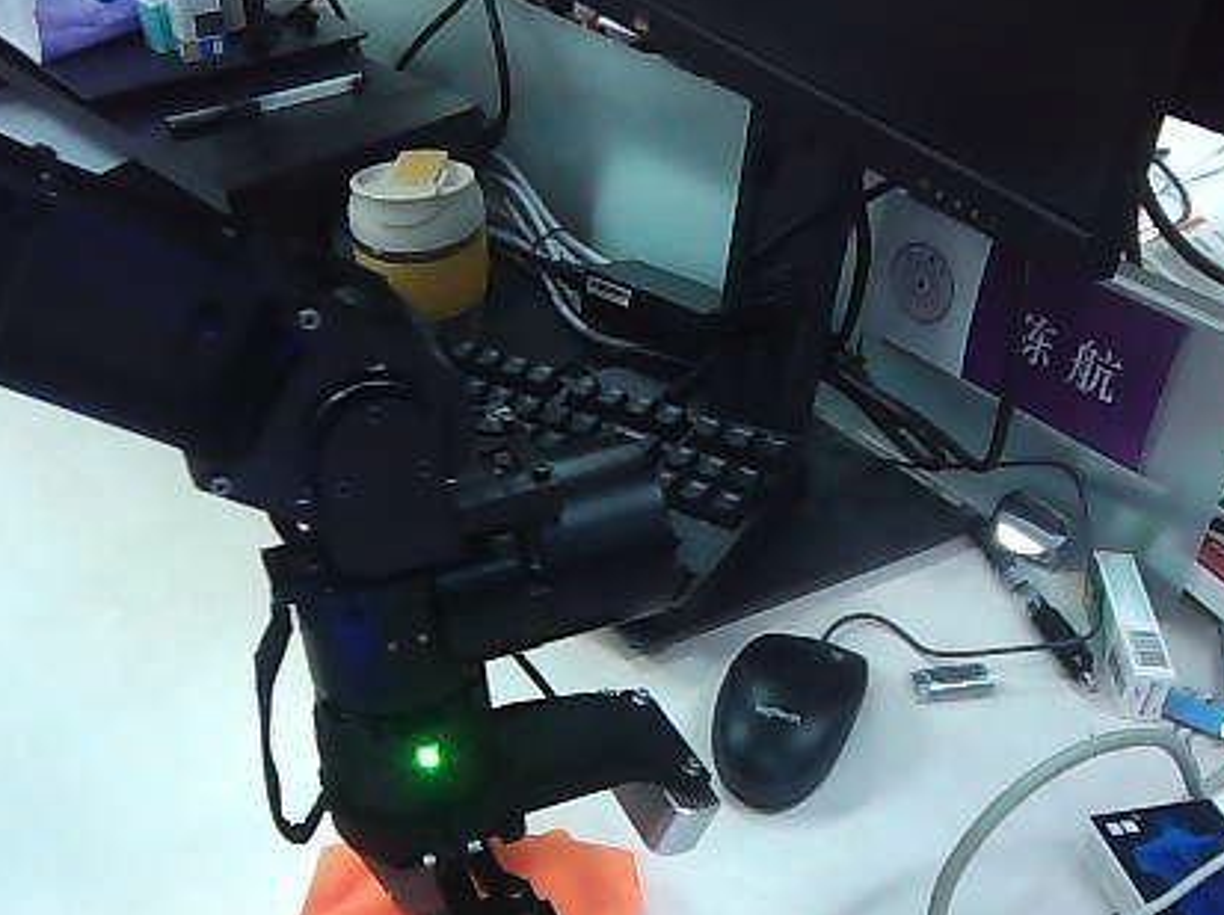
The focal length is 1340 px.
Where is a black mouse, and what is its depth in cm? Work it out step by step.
Pixel: (792, 691)
Edges: (717, 696), (844, 746)
Apparent size = √((844 − 717)² + (746 − 696)²) = 136 px
True size ≈ 6.0 cm
Depth = focal length × true size / apparent size = 1340 × 6.0 / 136 = 59.1 cm
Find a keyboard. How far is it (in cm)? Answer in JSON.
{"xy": [727, 475], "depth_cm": 69.9}
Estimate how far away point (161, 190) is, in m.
0.326
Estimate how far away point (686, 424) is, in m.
0.729
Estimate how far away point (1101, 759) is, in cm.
61.4
